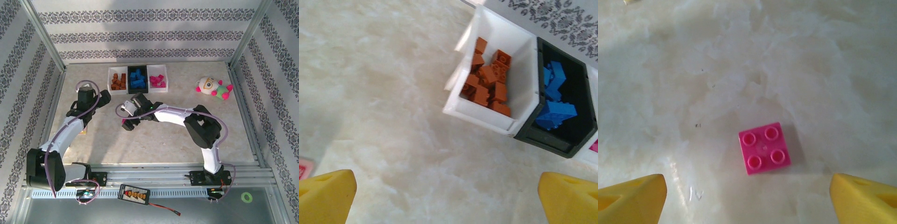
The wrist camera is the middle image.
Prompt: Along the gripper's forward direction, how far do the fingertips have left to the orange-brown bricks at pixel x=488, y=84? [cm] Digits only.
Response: 22.3

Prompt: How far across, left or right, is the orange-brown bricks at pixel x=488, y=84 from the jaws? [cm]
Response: right 6.8

